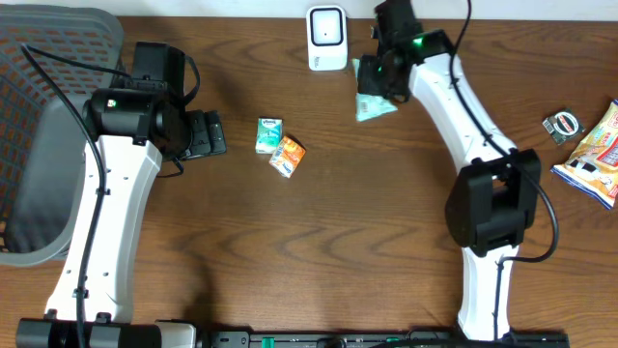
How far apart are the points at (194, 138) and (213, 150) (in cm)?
3.5
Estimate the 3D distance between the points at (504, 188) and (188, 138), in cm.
42.6
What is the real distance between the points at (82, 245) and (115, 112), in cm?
13.7
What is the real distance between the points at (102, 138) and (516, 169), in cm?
47.5
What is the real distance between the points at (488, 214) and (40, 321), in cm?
47.7
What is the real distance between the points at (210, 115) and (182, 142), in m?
0.097
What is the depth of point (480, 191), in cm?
50.5
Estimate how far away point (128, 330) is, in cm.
39.9
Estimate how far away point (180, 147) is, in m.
0.593
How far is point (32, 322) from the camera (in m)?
0.384
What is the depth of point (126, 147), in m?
0.441
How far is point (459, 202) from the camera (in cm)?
54.0
